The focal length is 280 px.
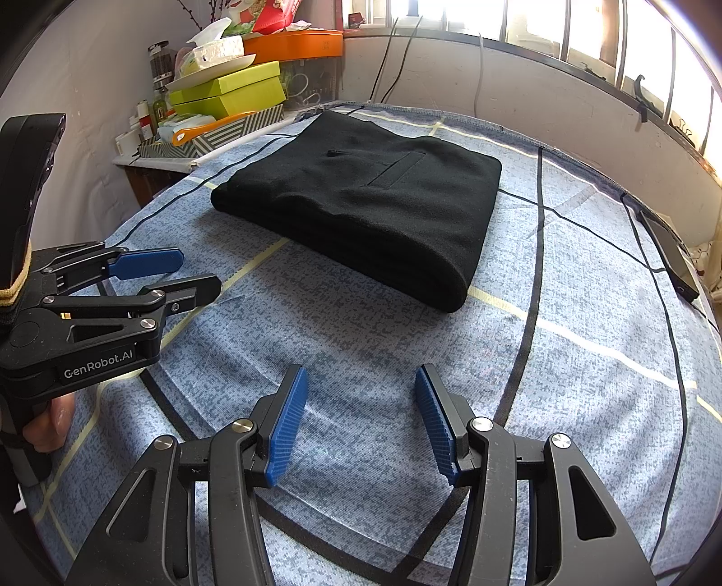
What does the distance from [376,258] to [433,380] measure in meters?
0.077

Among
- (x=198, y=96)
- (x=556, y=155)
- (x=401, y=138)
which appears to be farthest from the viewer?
(x=198, y=96)

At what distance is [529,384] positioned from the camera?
119 mm

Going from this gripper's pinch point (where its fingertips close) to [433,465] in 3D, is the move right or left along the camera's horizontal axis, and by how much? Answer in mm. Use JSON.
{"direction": "right", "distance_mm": 30}

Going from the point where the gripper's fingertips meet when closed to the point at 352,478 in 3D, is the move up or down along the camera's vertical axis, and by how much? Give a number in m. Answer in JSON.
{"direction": "down", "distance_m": 0.034}

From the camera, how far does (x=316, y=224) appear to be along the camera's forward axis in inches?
6.47

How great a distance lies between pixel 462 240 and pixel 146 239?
261 millimetres

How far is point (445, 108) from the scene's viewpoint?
0.524 meters

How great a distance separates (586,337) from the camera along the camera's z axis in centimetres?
13.5

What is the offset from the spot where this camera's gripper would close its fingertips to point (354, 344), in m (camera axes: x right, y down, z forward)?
(-0.003, -0.016, 0.007)

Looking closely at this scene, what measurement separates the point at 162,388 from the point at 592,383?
0.241 m

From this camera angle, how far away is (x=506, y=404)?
0.114 metres

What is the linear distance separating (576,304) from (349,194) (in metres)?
0.178

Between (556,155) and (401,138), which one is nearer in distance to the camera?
(401,138)

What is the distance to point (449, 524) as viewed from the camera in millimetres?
81

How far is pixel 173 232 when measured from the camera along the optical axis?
19.9cm

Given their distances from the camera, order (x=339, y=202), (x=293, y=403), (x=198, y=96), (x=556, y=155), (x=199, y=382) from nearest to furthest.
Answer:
(x=293, y=403) < (x=199, y=382) < (x=339, y=202) < (x=556, y=155) < (x=198, y=96)

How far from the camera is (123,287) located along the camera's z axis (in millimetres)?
161

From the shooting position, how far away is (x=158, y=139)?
422 millimetres

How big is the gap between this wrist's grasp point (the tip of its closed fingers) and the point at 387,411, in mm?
21

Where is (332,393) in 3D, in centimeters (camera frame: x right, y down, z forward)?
(-1.2, 4.1, 12.0)

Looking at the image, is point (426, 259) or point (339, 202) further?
point (339, 202)

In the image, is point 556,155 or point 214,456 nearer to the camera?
point 214,456

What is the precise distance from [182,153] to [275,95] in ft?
0.753

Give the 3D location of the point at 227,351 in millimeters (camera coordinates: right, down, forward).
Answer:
(-69, 26, 132)

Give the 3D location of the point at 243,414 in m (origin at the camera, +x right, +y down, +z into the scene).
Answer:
(-0.053, 0.051, 0.112)

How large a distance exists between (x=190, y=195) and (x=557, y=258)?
35.2cm
